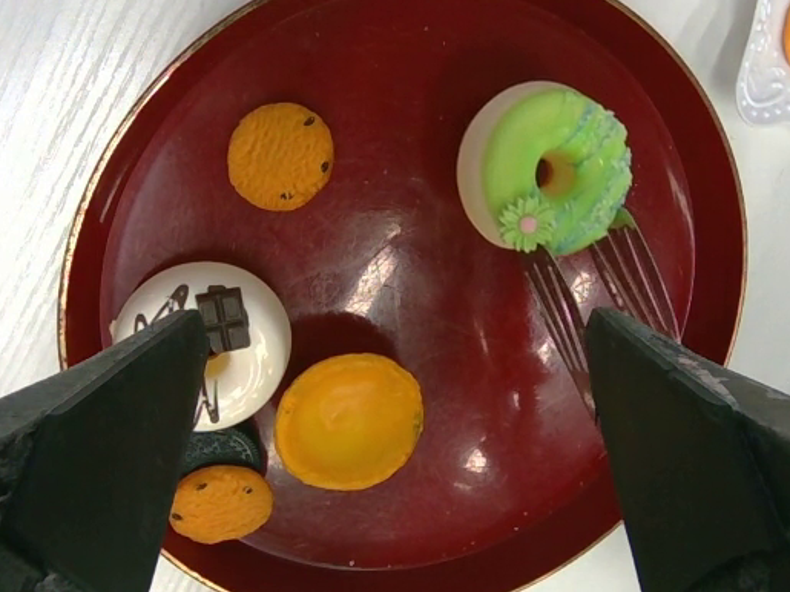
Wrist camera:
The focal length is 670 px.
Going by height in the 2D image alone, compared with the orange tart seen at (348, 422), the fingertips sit higher.
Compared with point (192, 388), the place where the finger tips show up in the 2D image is higher.
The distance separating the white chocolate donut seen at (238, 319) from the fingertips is 11.5 centimetres.
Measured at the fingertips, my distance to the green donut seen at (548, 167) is 13.4 centimetres.
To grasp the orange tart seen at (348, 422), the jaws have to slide left.
